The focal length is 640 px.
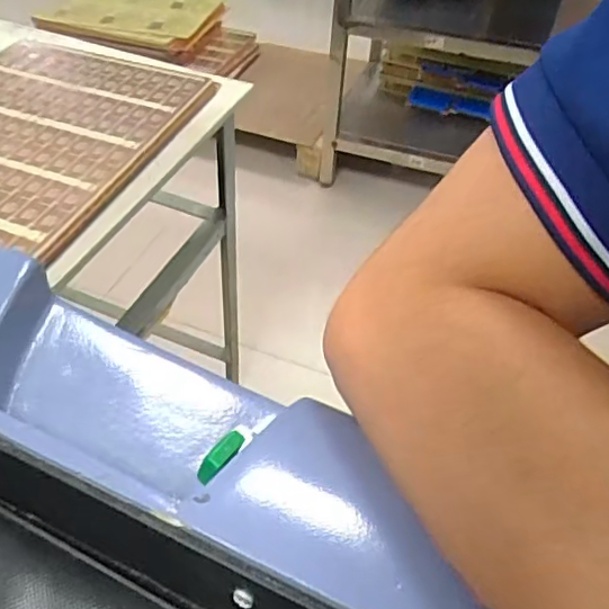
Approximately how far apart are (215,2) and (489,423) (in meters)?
2.054

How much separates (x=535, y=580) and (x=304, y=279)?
1679 millimetres

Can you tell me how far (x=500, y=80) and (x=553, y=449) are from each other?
5.860 ft

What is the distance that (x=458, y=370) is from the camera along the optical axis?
200mm

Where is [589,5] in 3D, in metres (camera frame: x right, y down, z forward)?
(0.802, -0.852, 1.752)

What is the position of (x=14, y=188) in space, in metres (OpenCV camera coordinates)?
(-0.295, -0.120, 0.619)

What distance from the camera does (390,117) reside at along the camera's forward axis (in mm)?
1800

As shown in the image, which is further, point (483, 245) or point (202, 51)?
point (202, 51)

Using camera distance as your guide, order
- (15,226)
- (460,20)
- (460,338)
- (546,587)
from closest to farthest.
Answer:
(546,587) → (460,338) → (15,226) → (460,20)

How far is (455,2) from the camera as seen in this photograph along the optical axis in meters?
1.568

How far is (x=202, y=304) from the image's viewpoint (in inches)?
56.59

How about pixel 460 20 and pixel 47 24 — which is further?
pixel 47 24

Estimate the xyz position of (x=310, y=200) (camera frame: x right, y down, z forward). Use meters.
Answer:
(0.014, -0.306, 1.801)

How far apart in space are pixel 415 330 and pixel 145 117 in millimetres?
600

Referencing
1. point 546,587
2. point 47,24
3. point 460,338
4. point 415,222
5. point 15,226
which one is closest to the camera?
point 546,587

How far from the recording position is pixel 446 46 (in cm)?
145.8

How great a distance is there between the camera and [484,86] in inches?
68.18

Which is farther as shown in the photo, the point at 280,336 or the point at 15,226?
the point at 280,336

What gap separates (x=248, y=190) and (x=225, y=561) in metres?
1.570

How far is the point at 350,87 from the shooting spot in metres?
2.005

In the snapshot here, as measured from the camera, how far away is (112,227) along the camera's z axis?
62.6 centimetres

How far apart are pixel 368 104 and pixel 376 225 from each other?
1.223ft

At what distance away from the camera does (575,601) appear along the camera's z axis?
0.535ft
